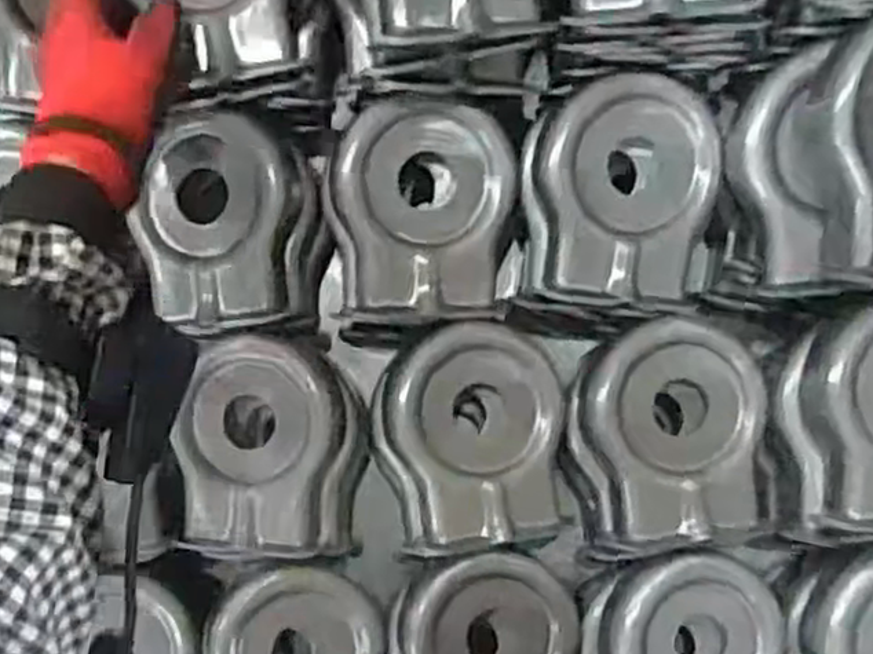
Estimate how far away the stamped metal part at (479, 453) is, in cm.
54.0
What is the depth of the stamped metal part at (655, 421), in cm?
54.0
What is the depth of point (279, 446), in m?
0.535
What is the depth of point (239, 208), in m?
0.528
